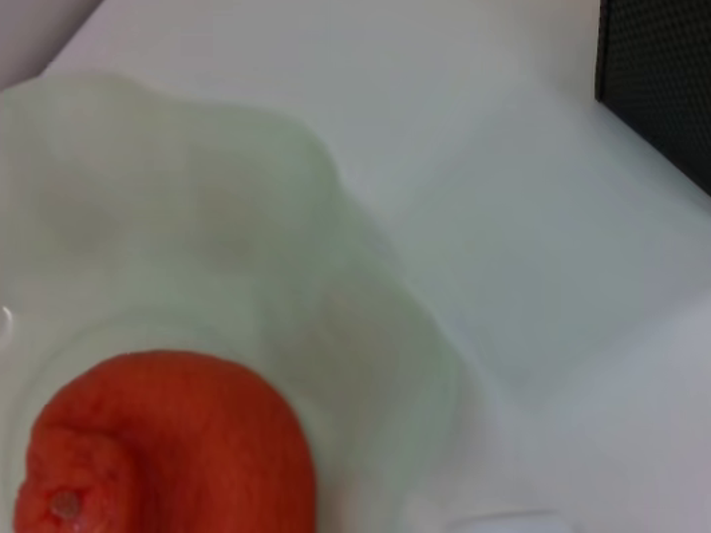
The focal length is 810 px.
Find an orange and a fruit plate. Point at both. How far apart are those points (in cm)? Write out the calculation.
Orange: at (157, 454), depth ≈ 21.3 cm
Fruit plate: at (222, 200), depth ≈ 24.8 cm
Offset in the image plane ≈ 6.8 cm
Depth offset = 24.8 − 21.3 = 3.5 cm
Total distance = √(offset in the image plane² + depth offset²) = √(6.8² + 3.5²) = 7.6 cm
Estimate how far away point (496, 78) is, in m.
0.27
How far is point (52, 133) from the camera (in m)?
0.25
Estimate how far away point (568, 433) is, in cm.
23.7
